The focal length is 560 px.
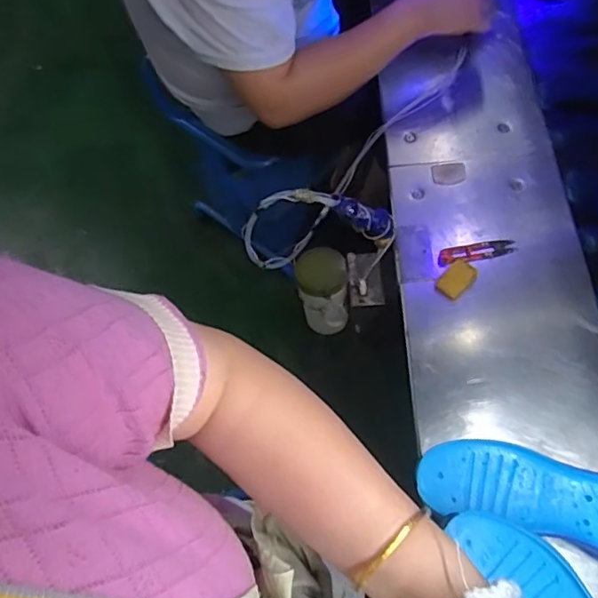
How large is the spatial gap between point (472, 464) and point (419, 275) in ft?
0.815

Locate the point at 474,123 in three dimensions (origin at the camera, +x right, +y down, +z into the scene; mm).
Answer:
(271, -270, 852)

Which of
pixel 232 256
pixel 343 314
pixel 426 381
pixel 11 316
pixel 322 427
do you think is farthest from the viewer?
pixel 232 256

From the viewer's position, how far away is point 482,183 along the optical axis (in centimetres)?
79.7

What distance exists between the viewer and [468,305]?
2.329 ft

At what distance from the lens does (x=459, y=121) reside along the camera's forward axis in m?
0.860

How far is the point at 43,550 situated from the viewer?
0.180 metres

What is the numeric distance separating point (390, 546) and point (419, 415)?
35.6 cm

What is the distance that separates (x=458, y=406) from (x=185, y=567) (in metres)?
0.474

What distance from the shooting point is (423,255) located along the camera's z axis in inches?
29.29

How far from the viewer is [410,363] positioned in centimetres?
67.6

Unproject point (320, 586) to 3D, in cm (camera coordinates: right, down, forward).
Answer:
(1.5, 19.9, 39.0)

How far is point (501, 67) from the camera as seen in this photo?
88.4 centimetres

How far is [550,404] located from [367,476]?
0.395m

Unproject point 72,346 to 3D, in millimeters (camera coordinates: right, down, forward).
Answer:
(-89, 19, 225)

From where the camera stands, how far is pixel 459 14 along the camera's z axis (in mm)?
775

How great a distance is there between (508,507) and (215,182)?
3.860ft

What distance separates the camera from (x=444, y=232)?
29.83 inches

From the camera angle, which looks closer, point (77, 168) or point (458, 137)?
point (458, 137)

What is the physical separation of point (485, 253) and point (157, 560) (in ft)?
2.036

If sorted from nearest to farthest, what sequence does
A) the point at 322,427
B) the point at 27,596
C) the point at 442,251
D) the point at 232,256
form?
the point at 27,596
the point at 322,427
the point at 442,251
the point at 232,256

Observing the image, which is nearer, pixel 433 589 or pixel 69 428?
pixel 69 428
